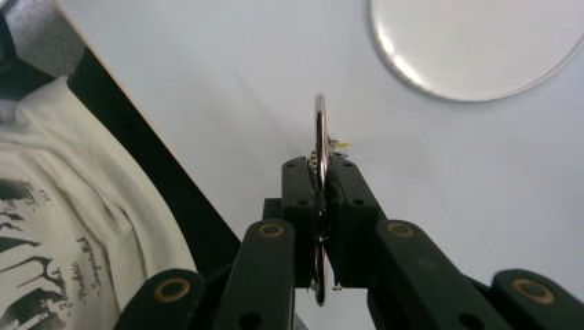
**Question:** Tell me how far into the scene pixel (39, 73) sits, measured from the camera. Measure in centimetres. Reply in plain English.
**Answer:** Pixel (39, 73) sits about 48.4 cm away.

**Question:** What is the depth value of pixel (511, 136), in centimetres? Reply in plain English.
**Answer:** Depth: 25.3 cm.

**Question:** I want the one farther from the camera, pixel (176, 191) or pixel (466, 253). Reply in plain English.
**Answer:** That's pixel (176, 191).

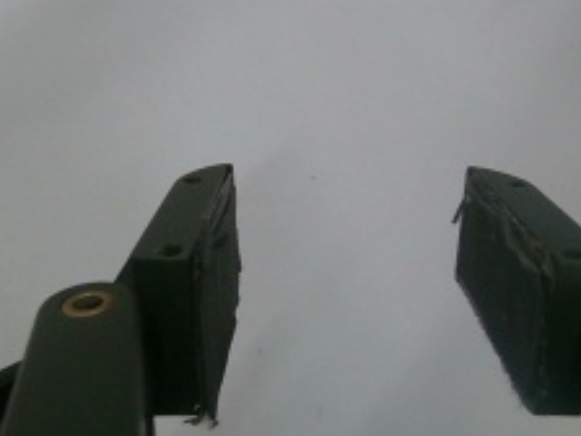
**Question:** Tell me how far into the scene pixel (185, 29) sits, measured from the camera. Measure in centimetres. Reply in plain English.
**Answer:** Pixel (185, 29) sits about 20.7 cm away.

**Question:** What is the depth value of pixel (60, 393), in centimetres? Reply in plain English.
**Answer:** Depth: 6.2 cm.

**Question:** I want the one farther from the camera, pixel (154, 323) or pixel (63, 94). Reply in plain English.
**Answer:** That's pixel (63, 94).

